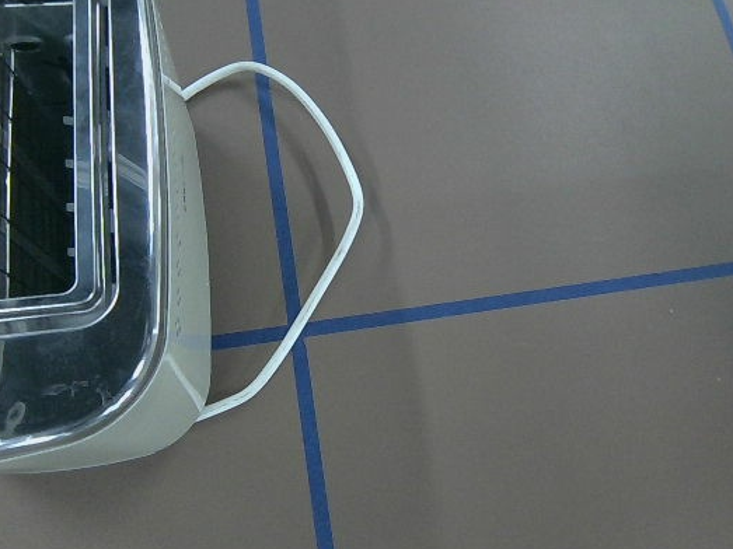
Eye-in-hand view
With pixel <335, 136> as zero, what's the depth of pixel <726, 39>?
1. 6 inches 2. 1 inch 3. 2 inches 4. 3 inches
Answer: 4.
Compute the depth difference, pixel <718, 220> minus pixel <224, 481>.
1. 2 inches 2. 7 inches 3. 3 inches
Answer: 3.
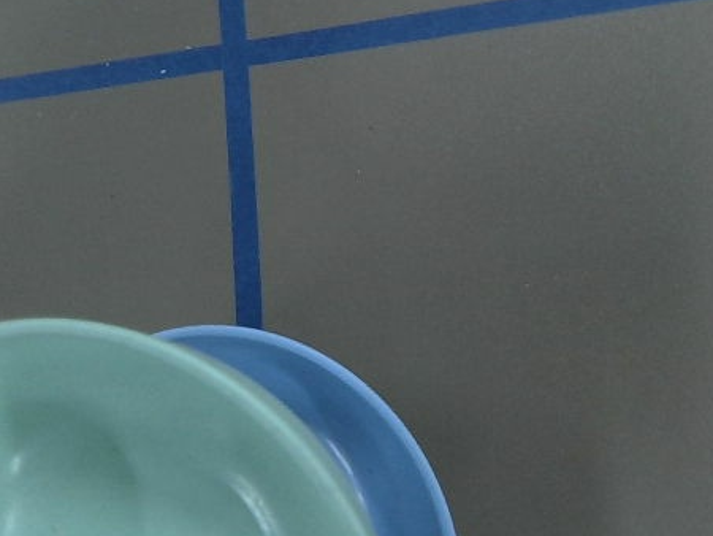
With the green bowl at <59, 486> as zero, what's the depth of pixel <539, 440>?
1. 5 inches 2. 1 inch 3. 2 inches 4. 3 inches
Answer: 3.
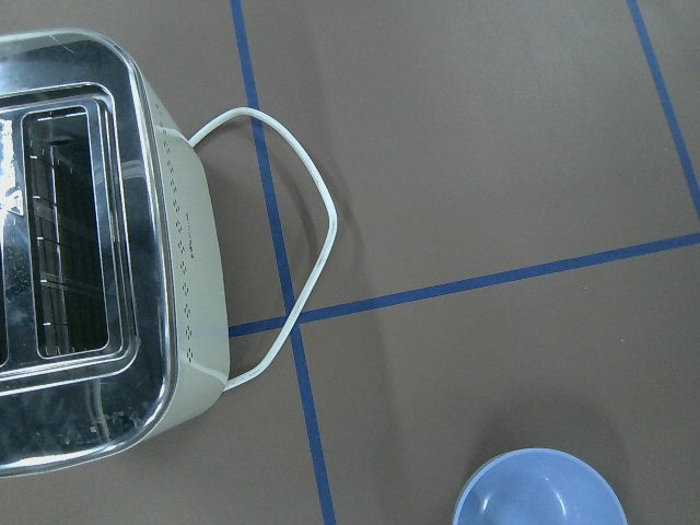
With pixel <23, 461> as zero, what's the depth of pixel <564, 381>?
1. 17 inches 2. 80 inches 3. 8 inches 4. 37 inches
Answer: 3.
